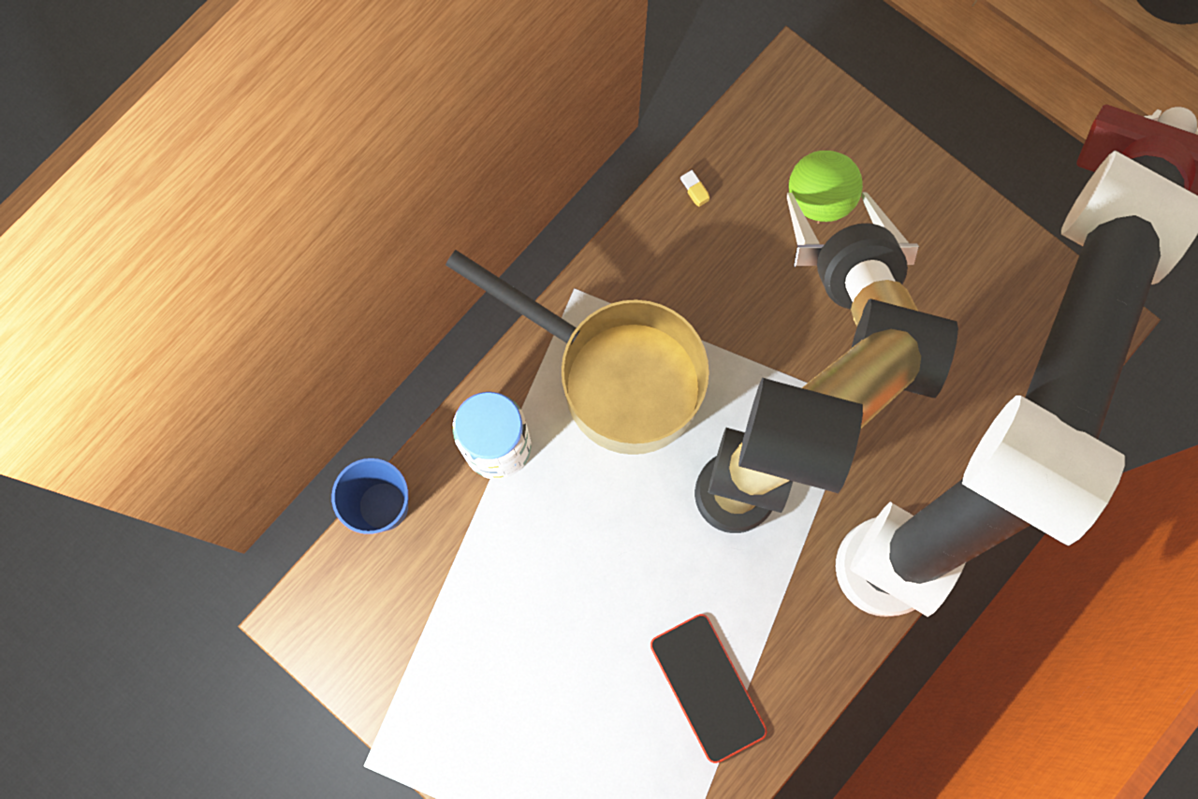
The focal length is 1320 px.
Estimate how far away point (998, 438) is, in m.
1.08
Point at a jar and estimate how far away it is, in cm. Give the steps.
Position in the image: (492, 435)
Edge pixels: (459, 446), (526, 423)
Apparent span = sqrt((526 - 459)^2 + (446 - 423)^2) = 71 px
Physical span ≈ 7.8 cm
Distance from the camera = focal length * physical span / apparent span = 1320 * 7.8 / 71 = 145.0 cm
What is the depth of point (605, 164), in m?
2.42
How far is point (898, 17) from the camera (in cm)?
247.7
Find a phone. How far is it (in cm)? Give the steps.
Position in the image: (708, 689)
Edge pixels: (675, 626), (740, 751)
Apparent span = sqrt((740 - 675)^2 + (751 - 626)^2) = 141 px
Physical span ≈ 16.0 cm
Distance from the camera = focal length * physical span / apparent span = 1320 * 16.0 / 141 = 149.8 cm
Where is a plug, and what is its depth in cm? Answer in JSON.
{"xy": [695, 188], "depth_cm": 165.0}
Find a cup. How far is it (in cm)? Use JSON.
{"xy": [370, 496], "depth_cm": 158.4}
